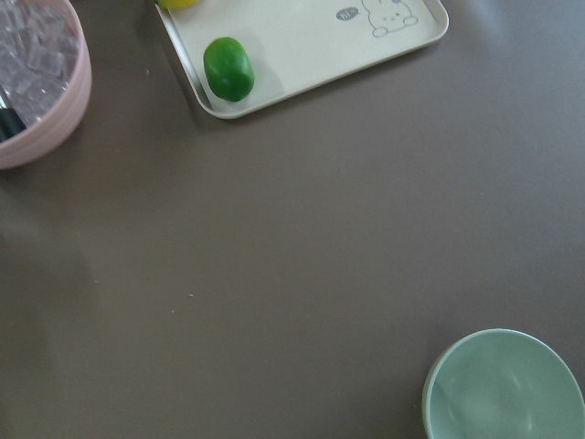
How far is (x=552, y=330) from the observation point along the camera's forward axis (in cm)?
41.6

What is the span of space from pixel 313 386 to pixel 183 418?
0.388ft

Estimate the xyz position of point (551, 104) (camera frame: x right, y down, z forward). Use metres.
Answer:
(0.292, -0.132, 0.478)

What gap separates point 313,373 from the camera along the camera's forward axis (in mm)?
391

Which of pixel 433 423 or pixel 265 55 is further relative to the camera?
pixel 265 55

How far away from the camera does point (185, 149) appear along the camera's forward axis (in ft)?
1.448

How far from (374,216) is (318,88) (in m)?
0.155

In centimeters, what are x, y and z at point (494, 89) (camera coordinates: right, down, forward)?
(22.7, -15.0, 47.9)

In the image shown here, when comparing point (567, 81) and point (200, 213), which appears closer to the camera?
point (200, 213)

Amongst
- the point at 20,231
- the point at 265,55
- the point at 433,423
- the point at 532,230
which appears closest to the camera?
the point at 433,423

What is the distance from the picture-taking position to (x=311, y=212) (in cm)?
43.1

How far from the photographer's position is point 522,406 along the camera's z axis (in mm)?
392

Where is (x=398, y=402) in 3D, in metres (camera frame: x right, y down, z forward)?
(0.097, 0.166, 0.389)

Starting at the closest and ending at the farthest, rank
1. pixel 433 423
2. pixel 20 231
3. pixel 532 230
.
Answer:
pixel 433 423
pixel 20 231
pixel 532 230

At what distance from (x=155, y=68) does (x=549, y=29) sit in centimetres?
46.2

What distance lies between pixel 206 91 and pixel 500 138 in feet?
1.061

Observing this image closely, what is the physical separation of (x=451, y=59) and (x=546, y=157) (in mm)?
151

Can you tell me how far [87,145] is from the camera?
0.437m

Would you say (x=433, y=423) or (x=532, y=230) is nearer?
(x=433, y=423)

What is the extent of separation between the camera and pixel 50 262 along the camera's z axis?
40.5cm

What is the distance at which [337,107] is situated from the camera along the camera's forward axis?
1.520 ft

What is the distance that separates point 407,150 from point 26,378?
0.427 metres

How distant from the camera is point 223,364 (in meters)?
0.389
